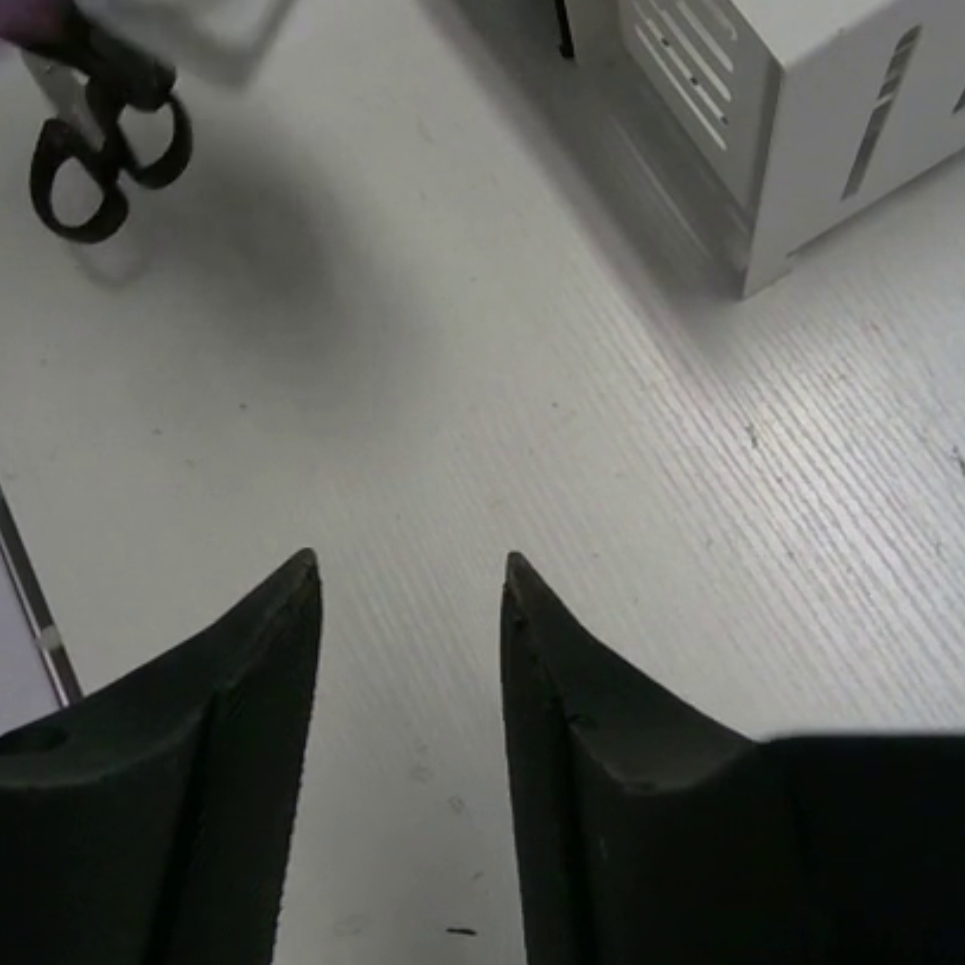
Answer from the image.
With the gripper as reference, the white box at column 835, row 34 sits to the right.
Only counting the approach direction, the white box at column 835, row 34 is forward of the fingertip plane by 9.9 cm.
